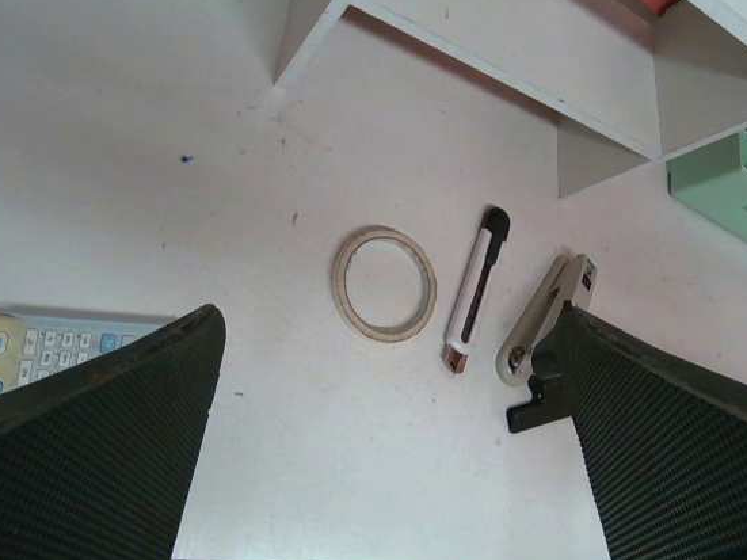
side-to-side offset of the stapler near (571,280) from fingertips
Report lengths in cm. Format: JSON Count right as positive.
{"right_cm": 16.9}
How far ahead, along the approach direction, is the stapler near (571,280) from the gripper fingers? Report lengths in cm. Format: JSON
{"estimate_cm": 21.8}
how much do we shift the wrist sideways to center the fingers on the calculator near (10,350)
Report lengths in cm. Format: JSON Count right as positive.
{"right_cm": -20.6}
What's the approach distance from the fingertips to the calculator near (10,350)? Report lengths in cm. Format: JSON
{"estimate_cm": 6.0}
